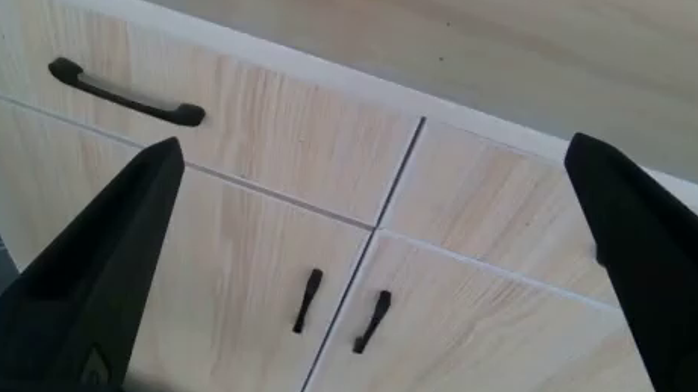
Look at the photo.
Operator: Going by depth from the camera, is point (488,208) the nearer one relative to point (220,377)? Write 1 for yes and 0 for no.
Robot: 1
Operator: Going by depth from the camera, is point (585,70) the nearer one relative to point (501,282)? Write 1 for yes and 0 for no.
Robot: 1
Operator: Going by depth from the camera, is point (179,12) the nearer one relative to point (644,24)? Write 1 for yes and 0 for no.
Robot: 1
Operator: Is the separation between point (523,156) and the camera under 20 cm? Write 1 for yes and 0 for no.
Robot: 0
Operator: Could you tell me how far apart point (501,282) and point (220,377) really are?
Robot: 66.3 cm
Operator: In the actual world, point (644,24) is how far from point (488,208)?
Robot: 24.8 cm
